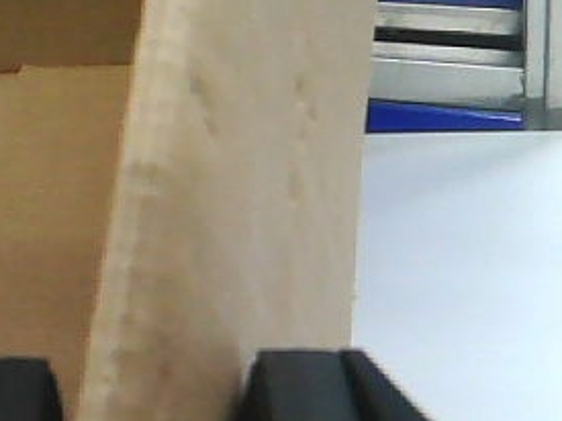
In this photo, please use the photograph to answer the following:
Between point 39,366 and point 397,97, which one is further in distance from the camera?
point 397,97

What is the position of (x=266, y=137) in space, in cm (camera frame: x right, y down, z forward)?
(-0.2, -0.9, 12.8)

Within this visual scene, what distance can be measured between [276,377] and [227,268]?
0.043ft

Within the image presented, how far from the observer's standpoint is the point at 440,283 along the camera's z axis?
0.670 meters

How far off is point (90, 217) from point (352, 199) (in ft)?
0.560

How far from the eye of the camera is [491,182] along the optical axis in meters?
0.721

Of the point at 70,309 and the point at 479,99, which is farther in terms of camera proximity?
the point at 479,99

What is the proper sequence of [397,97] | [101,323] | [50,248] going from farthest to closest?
1. [397,97]
2. [50,248]
3. [101,323]

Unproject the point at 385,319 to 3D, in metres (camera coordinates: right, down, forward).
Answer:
(0.064, 0.068, 0.657)

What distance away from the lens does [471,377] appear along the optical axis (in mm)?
630

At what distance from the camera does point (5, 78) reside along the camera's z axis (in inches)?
14.80

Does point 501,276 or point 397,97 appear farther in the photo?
point 397,97

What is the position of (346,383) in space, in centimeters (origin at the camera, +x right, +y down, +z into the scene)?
(0.6, 1.7, 10.2)

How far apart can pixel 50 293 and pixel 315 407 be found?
257mm

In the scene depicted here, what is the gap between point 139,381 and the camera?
0.280ft

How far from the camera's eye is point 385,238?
0.696 metres

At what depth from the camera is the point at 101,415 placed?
8.2cm

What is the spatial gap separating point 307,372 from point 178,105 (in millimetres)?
30

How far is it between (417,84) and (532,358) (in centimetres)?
26.4

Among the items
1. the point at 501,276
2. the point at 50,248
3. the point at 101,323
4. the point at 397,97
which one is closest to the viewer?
the point at 101,323

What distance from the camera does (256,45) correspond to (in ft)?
0.393

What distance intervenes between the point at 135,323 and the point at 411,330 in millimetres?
576

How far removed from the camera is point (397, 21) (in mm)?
820
